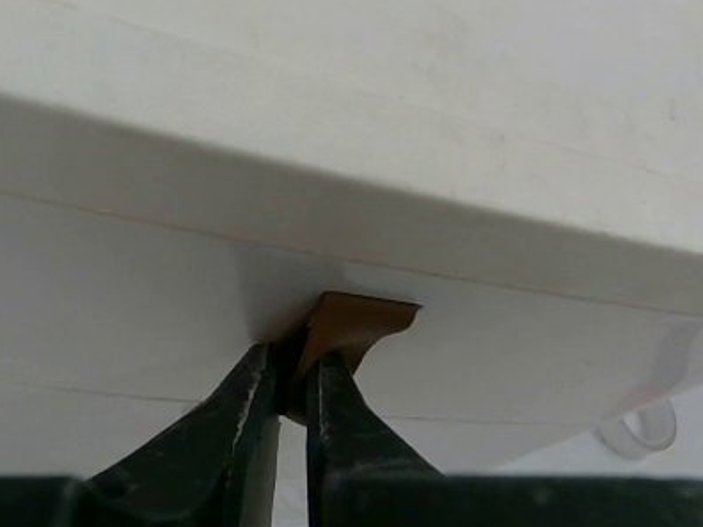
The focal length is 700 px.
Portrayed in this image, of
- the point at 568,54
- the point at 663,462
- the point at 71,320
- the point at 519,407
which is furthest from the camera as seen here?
the point at 663,462

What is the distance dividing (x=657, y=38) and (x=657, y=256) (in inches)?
3.04

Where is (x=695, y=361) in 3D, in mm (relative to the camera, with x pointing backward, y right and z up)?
(-187, 91, -26)

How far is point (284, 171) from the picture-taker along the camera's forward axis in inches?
3.93

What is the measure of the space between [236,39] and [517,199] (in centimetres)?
6.1

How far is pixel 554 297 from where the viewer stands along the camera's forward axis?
0.143 m

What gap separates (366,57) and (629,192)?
0.056m

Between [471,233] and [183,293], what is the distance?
5.5 cm

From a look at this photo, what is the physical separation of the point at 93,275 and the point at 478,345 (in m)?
0.088

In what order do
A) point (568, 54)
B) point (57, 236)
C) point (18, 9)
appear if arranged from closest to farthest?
1. point (18, 9)
2. point (57, 236)
3. point (568, 54)

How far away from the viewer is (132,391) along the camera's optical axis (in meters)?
0.174

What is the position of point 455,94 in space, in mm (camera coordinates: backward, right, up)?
(-146, 21, 35)

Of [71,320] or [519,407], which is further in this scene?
[519,407]

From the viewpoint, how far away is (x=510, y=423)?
0.224m

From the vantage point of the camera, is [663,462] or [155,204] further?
[663,462]

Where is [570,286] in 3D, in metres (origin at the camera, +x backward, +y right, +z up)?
(-0.139, 0.043, -0.005)

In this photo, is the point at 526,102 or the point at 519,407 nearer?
the point at 526,102

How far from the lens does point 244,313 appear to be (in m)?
0.140

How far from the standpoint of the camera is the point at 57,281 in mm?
125

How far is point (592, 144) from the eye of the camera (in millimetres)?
155

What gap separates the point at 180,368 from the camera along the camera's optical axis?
0.534 ft

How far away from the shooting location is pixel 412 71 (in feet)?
0.470
